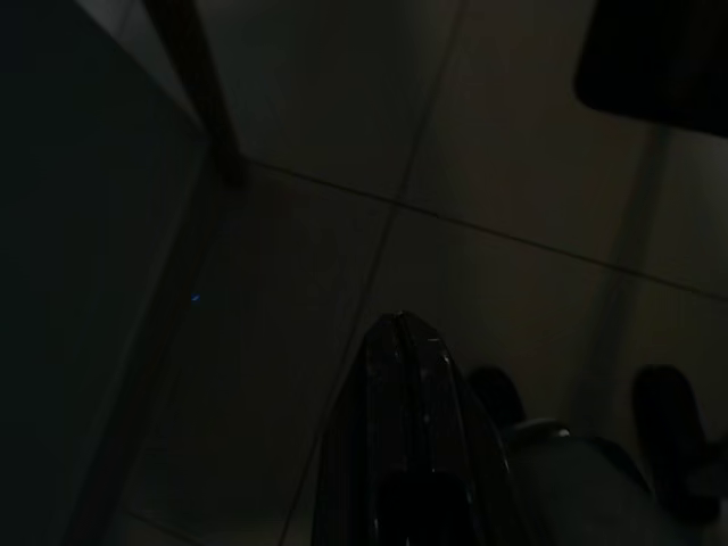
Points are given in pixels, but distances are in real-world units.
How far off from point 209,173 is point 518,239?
0.46 m

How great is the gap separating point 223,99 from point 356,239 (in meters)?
0.26

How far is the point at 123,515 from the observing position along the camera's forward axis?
66.4cm

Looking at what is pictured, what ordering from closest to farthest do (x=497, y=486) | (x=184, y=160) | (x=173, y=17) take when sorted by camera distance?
1. (x=497, y=486)
2. (x=173, y=17)
3. (x=184, y=160)

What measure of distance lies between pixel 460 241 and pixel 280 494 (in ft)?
1.46

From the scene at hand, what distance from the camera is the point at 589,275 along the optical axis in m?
0.64

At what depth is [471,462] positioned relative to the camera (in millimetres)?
68

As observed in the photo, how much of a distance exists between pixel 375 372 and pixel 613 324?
0.65m

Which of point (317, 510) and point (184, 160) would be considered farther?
point (184, 160)

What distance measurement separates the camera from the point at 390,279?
67.1 centimetres

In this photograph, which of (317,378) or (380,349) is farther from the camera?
(317,378)

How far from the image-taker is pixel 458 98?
0.70 meters

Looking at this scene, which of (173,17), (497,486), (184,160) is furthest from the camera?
(184,160)

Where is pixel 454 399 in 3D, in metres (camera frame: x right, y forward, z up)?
(0.015, 0.077, -0.021)

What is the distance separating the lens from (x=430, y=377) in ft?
0.26

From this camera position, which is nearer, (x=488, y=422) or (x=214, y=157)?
(x=488, y=422)

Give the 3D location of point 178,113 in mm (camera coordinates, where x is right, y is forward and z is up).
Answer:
(-237, 577, 205)

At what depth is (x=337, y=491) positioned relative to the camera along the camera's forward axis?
0.223ft

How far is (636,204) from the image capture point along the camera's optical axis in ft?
2.12

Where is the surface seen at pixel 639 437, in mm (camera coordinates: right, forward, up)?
(370, 605, -219)

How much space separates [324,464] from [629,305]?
66.9 cm

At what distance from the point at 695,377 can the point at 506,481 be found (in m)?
0.69

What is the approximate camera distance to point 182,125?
23.24 inches
